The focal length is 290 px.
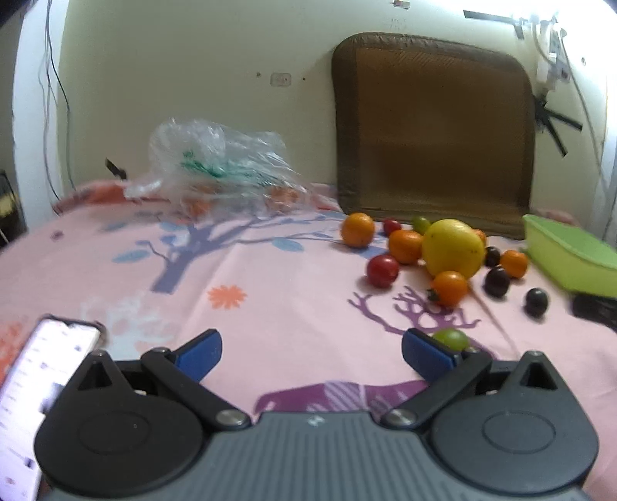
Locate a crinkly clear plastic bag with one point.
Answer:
(219, 169)

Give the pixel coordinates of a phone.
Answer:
(42, 370)

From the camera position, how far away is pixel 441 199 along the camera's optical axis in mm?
464

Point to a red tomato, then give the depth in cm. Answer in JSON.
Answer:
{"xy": [382, 270], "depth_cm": 24.0}

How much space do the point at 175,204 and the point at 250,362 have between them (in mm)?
312

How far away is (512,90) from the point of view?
359 millimetres

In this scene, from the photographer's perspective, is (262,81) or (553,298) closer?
(553,298)

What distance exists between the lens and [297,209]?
1.411ft

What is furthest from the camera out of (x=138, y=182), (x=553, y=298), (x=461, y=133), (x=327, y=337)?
(x=461, y=133)

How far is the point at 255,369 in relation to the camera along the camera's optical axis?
16.3 cm

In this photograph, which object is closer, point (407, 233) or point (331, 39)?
point (407, 233)

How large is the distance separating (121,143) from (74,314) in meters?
0.46

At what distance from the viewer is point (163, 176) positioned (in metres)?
0.35

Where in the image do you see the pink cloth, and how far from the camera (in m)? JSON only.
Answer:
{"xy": [269, 278], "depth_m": 0.253}

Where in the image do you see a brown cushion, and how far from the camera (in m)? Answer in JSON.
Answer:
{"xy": [431, 130], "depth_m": 0.418}

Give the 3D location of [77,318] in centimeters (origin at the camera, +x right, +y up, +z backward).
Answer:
(-19.8, -4.4, -17.4)

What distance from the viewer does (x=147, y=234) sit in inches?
12.64

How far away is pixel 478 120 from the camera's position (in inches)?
15.60

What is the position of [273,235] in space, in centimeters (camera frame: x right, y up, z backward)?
(-5.1, 3.5, -34.1)

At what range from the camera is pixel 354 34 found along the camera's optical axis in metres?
0.36

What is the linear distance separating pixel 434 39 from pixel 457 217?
0.32m

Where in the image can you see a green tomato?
[449, 339]

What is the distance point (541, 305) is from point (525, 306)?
2.4 centimetres
